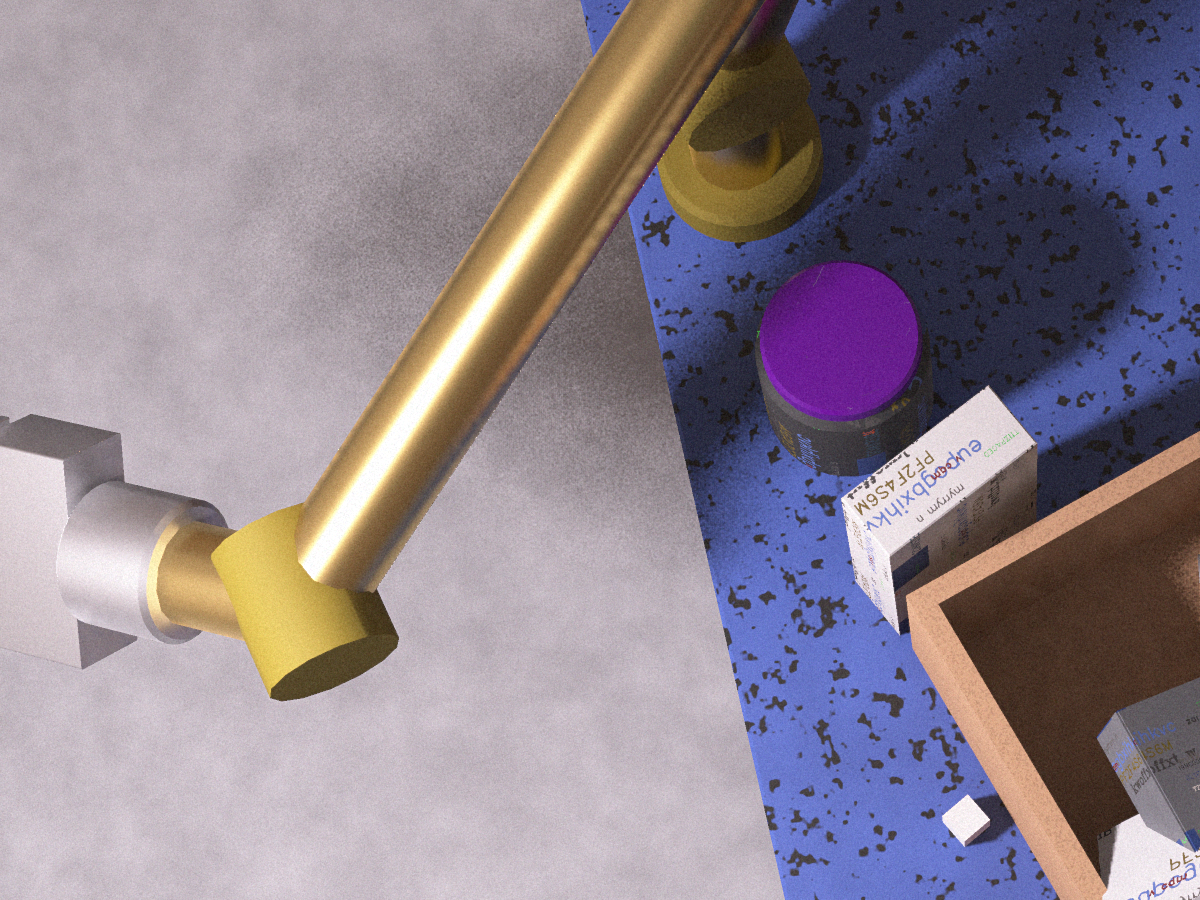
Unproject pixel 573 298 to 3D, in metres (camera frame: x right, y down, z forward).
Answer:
(-0.019, -0.111, 2.916)

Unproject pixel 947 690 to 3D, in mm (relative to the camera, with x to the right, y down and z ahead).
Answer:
(175, 121, 2003)

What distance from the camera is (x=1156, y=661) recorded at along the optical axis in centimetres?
204.5

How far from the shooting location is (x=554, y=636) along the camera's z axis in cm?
285.1

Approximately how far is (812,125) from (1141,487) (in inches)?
11.41

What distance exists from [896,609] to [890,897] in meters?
0.15

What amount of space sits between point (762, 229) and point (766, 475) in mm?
131

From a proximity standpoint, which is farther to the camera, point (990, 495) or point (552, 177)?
point (990, 495)

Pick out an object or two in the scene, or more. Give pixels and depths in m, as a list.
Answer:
- block [966,820]: 2.019 m
- box [941,503]: 1.902 m

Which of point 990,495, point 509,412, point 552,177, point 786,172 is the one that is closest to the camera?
point 552,177

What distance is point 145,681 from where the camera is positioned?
2.87 m

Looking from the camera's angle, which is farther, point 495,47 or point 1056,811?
point 495,47

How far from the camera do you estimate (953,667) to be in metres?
1.94

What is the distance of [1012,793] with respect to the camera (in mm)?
1965

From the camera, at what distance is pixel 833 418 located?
1989 millimetres

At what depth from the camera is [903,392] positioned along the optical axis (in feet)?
6.54

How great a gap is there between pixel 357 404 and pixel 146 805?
329 mm

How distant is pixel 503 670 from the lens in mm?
2848
